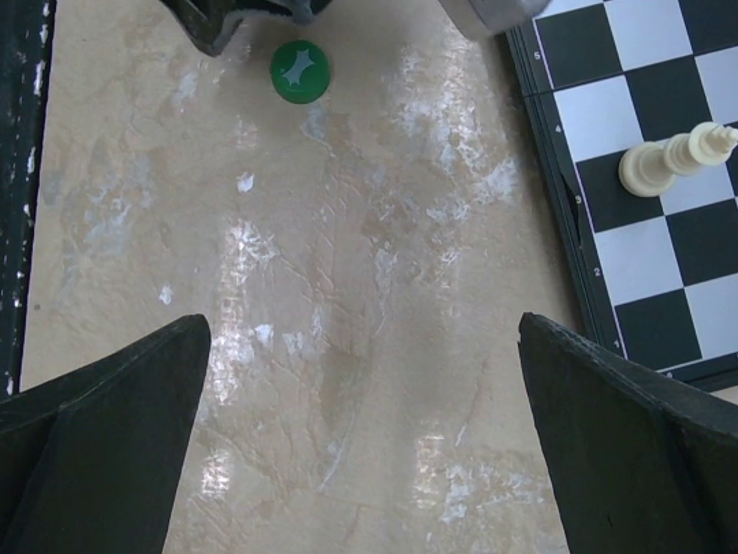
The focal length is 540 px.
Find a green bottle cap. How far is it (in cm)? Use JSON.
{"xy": [299, 66], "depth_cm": 26.6}
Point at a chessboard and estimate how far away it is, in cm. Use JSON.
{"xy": [664, 36], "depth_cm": 25.8}
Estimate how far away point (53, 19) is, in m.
0.278
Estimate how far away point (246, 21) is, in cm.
28.0
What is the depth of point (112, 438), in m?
0.095
